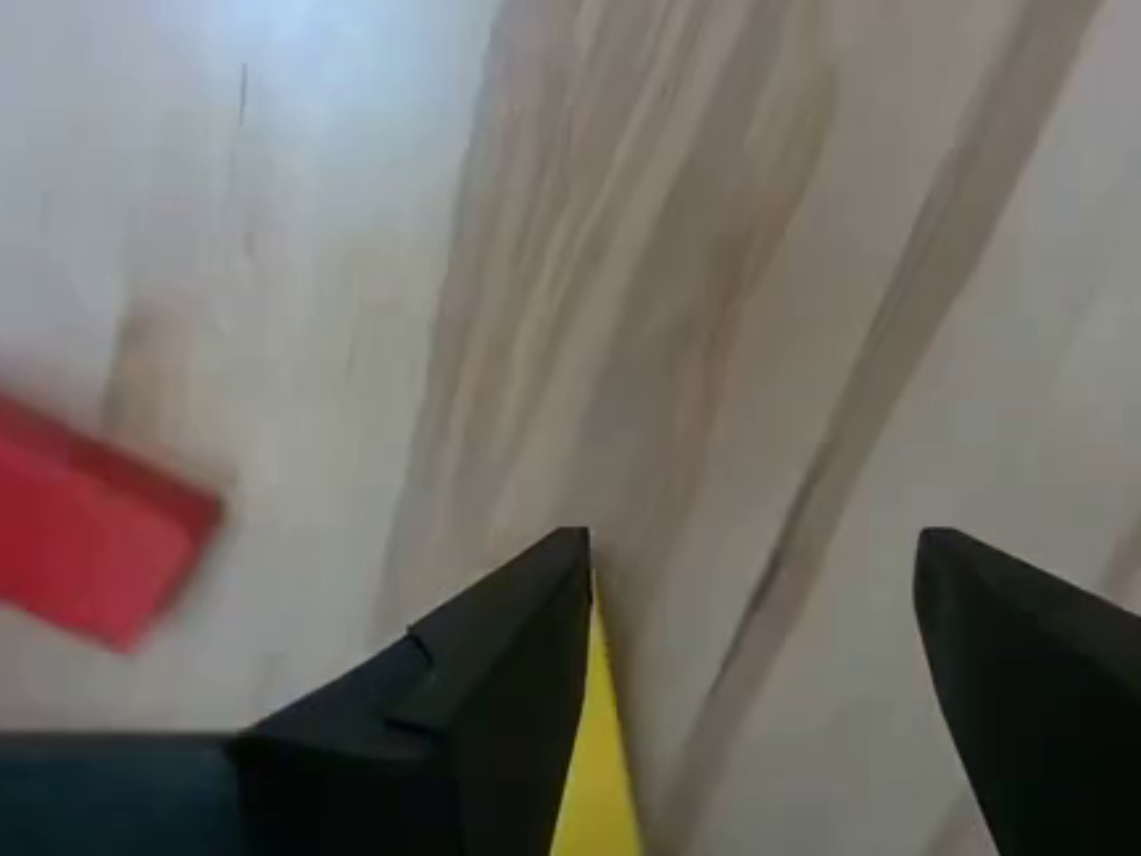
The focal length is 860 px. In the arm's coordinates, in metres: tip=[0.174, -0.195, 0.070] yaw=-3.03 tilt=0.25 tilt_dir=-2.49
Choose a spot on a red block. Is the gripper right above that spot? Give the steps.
Red block: at (11, 504)
Where the gripper would land: (647, 440)
Error right in the picture ≈ -0.115 m
Error up in the picture ≈ -0.004 m
Picture right, in the arm's axes = (cos(yaw), sin(yaw)) = (cos(-3.03), sin(-3.03)) = (-0.994, -0.111)
Picture up, in the arm's axes = (-sin(yaw), cos(yaw)) = (0.111, -0.994)
Move = error right × picture right + error up × picture up = -0.115 × (-0.994, -0.111) + (-0.004) × (0.111, -0.994) = (0.114, 0.017) m
Goal = tip + move = (0.174, -0.195) + (0.114, 0.017) = (0.288, -0.178) m
Distance to move = √(0.114² + 0.017²) = 0.115 m
Lined up (within 0.02 m)? 0.115 ≥ 0.02, so no
